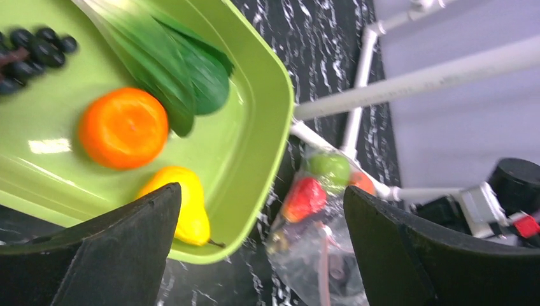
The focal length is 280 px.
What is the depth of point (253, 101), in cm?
41.9
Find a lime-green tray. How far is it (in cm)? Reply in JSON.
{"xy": [56, 187], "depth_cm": 26.1}
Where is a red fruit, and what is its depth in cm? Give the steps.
Pixel: (306, 197)
Edge pixels: (286, 219), (320, 185)
Span in the image = √((320 − 286)² + (219 − 185)²) = 48 px
Physical span ≈ 7.6 cm
Depth = focal length × physical span ÷ span in the image = 280 × 7.6 ÷ 48 = 44.3 cm
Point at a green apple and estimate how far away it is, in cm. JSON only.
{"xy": [328, 166], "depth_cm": 44.8}
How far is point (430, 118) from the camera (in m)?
0.753
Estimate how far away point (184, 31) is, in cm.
28.5
